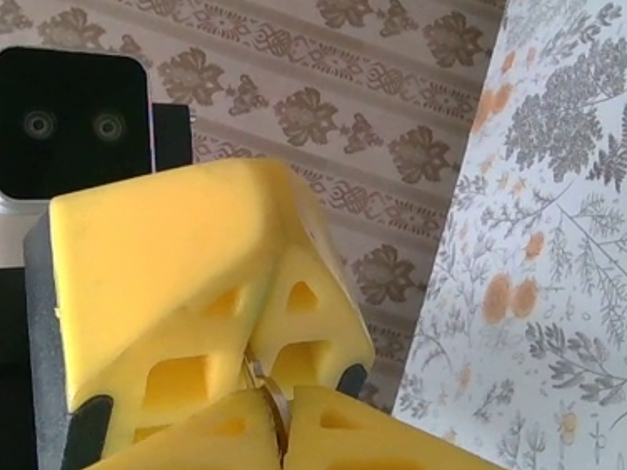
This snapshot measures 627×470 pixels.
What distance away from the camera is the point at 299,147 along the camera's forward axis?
72.6 centimetres

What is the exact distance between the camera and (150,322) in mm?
86

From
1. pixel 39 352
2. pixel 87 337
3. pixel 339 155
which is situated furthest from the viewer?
pixel 339 155

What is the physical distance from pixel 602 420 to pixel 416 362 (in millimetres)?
272

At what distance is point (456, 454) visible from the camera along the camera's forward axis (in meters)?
0.07

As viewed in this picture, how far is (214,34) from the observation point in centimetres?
70.7

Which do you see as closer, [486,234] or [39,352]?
[39,352]

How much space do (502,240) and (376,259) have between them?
229mm

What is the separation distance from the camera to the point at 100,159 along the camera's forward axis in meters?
0.17

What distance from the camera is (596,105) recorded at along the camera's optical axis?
45.4 cm

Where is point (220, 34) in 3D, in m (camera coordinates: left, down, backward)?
(0.104, -0.225, -0.708)

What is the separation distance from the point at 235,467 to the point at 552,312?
1.313ft

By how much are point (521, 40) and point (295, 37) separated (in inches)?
9.71

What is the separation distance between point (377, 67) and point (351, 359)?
0.67 m

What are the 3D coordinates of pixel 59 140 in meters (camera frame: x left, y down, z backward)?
(0.066, -0.025, -0.165)

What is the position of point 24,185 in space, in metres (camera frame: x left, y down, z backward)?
(0.073, -0.012, -0.158)

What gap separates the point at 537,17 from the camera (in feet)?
1.92

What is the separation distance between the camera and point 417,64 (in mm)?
746

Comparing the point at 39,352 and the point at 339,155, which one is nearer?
the point at 39,352

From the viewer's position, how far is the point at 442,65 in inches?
29.57

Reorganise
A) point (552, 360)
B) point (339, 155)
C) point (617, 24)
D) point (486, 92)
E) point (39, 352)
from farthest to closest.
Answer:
1. point (339, 155)
2. point (486, 92)
3. point (617, 24)
4. point (552, 360)
5. point (39, 352)

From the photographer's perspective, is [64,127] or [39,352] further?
[64,127]
